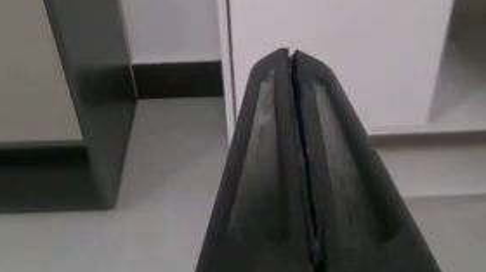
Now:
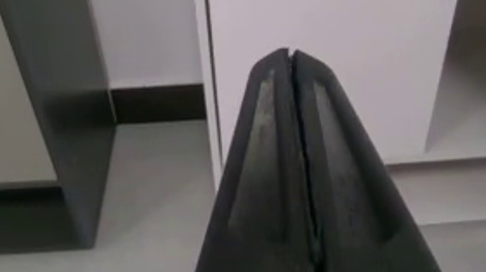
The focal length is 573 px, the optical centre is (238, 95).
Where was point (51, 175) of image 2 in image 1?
[78, 136]
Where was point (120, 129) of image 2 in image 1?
[140, 103]
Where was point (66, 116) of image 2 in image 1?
[92, 89]
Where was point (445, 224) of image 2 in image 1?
[447, 197]
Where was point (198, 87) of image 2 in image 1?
[217, 65]
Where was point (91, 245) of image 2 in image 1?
[112, 206]
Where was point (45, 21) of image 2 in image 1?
out of view
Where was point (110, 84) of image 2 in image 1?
[132, 59]
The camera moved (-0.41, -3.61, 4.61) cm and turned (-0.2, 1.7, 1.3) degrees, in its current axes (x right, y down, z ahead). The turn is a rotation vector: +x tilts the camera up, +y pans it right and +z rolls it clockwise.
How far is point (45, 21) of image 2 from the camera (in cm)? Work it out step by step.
Same point in image 1: out of view, so can't triangulate
Depth ~ 59.7 cm
